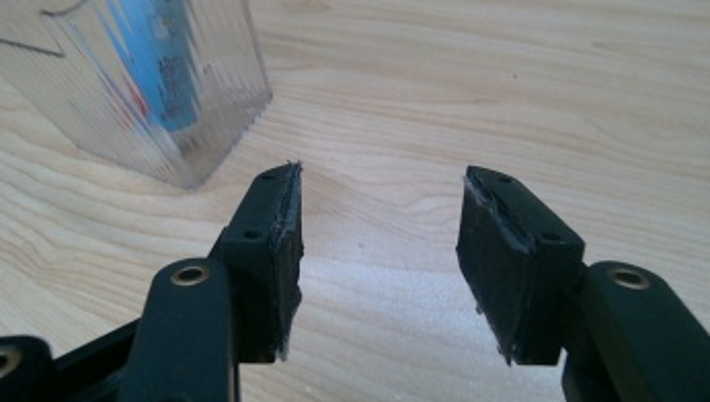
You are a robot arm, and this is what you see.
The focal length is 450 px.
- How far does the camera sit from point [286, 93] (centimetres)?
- About 26.4 cm from the camera.
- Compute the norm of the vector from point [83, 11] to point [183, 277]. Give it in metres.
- That's roughly 0.122 m.
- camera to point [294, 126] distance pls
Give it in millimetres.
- Its depth is about 247 mm.
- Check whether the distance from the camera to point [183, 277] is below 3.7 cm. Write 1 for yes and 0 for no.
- 0
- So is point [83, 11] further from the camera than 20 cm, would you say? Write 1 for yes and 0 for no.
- 0
